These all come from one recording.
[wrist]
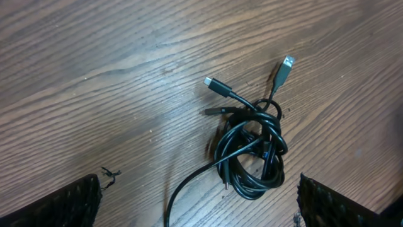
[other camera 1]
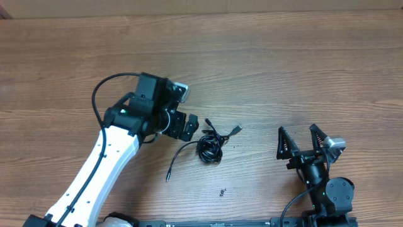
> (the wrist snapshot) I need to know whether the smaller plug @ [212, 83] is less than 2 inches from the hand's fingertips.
No.
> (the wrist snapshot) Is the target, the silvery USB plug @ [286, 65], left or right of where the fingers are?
Right.
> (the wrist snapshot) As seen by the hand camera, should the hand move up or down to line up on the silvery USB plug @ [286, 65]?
Up.
